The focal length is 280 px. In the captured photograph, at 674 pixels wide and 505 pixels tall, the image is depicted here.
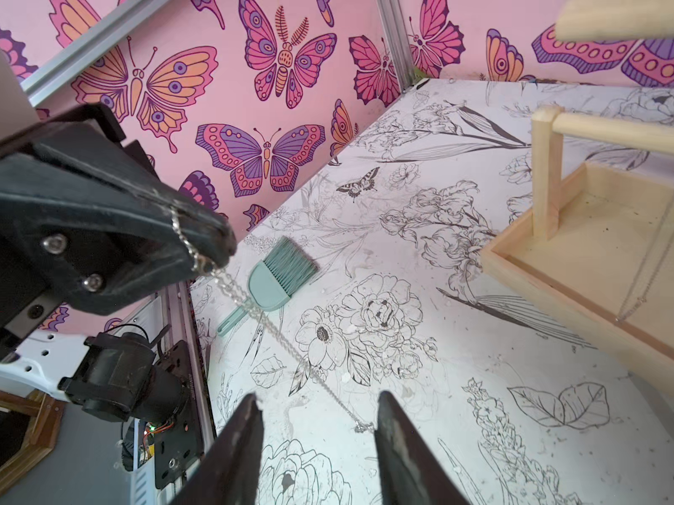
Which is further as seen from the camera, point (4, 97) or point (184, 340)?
point (184, 340)

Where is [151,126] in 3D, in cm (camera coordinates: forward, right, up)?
(50.4, -35.1, 22.2)

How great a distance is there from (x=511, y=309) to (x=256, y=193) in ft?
1.812

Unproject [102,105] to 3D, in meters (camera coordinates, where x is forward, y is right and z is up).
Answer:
(0.129, -0.114, 0.067)

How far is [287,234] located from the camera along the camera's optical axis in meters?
0.558

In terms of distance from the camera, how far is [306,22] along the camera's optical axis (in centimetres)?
57.1

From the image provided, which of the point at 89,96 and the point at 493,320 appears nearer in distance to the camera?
the point at 493,320

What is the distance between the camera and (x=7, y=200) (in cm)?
8.0

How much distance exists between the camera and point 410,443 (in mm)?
73

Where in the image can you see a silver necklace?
(269, 322)

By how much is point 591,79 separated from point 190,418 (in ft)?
2.506

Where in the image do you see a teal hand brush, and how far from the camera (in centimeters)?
(277, 280), 47.5 centimeters

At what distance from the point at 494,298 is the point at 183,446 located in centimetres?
42.0

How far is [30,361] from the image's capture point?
0.949 ft

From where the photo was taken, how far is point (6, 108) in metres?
0.102

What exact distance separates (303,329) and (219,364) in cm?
15.1

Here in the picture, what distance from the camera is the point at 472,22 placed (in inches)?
21.49

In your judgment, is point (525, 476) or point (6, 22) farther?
point (6, 22)

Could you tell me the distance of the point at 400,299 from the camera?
0.370 metres
